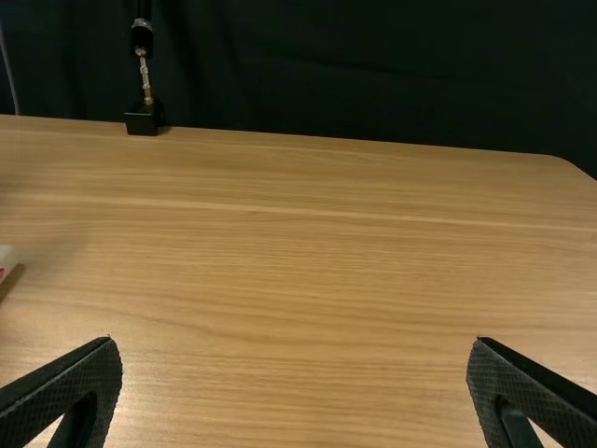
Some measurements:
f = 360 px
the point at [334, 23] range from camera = 60 cm
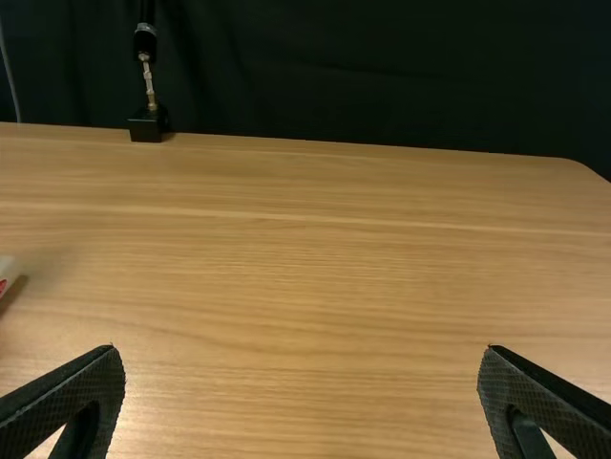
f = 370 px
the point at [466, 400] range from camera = 25 cm
